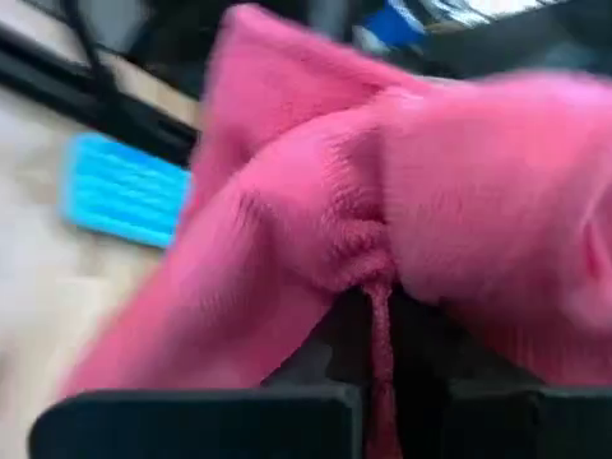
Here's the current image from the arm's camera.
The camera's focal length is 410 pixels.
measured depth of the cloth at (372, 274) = 9.3 cm
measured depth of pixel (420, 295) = 8.8 cm
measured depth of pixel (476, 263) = 8.4 cm
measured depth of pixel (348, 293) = 9.2 cm
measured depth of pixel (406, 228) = 9.1 cm
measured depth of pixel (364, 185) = 9.6 cm
